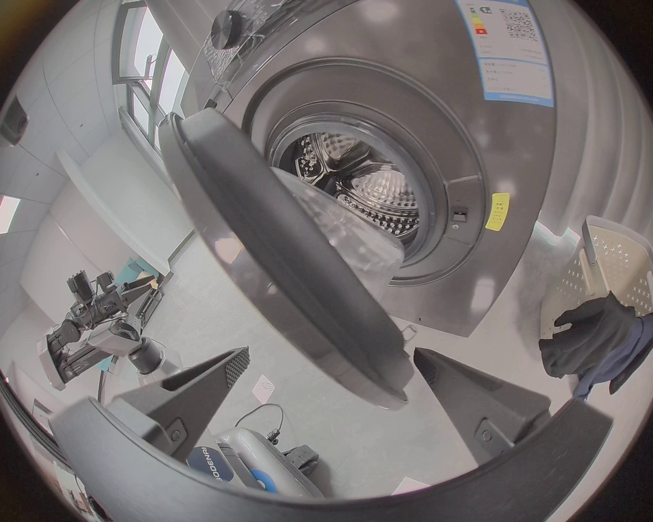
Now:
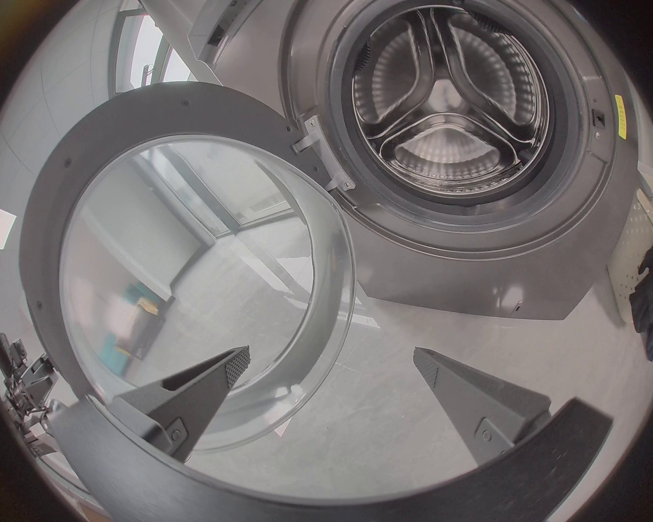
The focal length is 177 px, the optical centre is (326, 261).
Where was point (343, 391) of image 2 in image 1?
[296, 355]
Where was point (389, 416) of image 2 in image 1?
[322, 375]
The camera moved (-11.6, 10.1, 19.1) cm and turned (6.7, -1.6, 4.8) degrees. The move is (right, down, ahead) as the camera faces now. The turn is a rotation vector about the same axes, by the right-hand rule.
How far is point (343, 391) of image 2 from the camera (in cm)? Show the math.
Same point in image 1: (296, 355)
Lens distortion: too large to triangulate
Depth by eye ≈ 43.2 cm
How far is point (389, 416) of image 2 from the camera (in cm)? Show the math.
Same point in image 1: (322, 375)
Lens distortion: too large to triangulate
Depth by eye ≈ 33.0 cm
